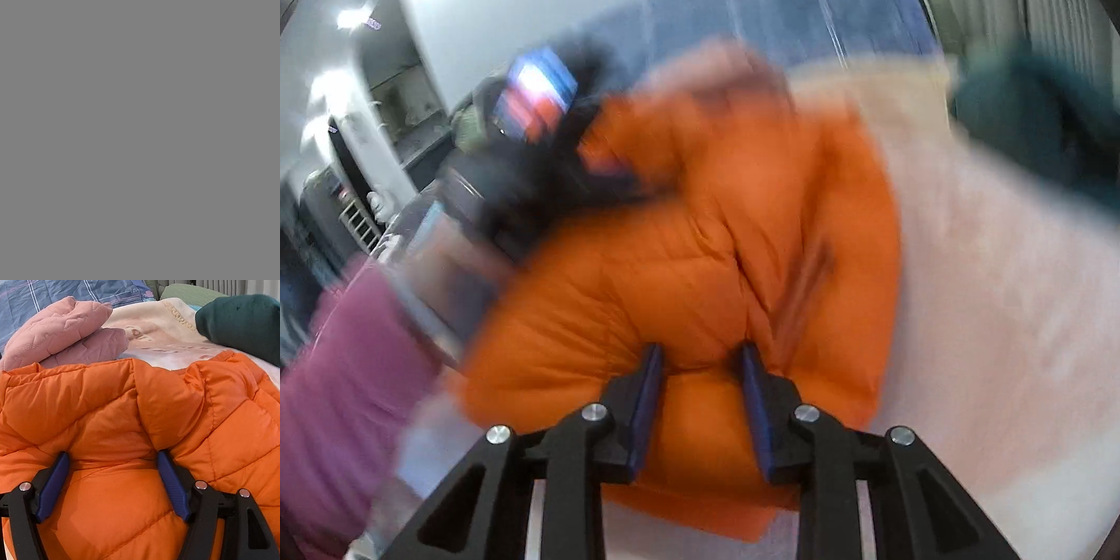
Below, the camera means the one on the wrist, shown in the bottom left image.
Input: How far from the camera would you say the spot at pixel (149, 314) is (cm)? Format: JSON
Output: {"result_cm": 49}
Input: How far back from the lens is the orange puffer jacket at (104, 410) (cm)? Format: JSON
Output: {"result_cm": 9}
Input: How do the spot at pixel (182, 364) and the cream blanket at (167, 331) compare, which is closer to the camera? Format: JSON
Output: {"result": "spot at pixel (182, 364)"}
Input: Is it the case that the spot at pixel (55, 515) lies farther from the camera than the spot at pixel (74, 428)? Format: JSON
Output: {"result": false}
Input: Who is nearer to the camera, the spot at pixel (206, 301) or the spot at pixel (24, 417)? Format: JSON
Output: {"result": "spot at pixel (24, 417)"}
